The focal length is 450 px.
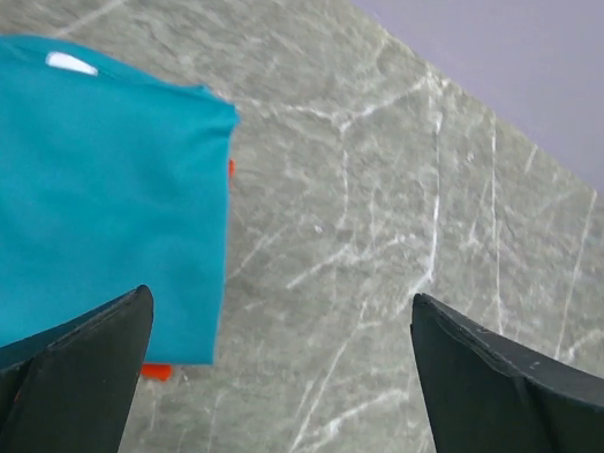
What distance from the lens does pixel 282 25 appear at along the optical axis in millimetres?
465

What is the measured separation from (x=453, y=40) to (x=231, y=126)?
36.7cm

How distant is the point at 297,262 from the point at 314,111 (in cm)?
15.7

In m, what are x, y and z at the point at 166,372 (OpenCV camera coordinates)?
(-0.101, 0.109, 0.330)

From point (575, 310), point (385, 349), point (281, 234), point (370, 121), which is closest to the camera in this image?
point (281, 234)

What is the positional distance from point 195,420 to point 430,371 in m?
0.262

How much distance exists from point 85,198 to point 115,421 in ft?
0.534

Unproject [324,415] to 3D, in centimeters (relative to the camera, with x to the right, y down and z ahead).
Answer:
(2.0, 16.7, 38.9)

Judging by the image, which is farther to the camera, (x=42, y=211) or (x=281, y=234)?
(x=281, y=234)

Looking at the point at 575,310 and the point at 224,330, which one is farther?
the point at 575,310

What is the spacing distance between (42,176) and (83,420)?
0.181m

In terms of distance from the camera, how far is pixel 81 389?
0.329 ft

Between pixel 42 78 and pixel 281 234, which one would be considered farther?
pixel 281 234

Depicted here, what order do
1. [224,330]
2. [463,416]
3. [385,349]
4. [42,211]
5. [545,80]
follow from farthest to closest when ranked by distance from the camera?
[545,80] > [385,349] > [224,330] > [42,211] > [463,416]

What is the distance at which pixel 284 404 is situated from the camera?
1.226ft

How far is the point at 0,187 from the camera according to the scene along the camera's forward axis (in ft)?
0.755

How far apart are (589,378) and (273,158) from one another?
1.197 feet

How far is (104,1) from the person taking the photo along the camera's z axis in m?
0.376

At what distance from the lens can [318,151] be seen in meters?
0.452

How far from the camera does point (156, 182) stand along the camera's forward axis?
26.9 cm

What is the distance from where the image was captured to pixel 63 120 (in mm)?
253

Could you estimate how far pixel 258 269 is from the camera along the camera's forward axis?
1.281 ft

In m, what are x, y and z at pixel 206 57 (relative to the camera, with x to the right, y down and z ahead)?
(-0.086, -0.153, 0.413)
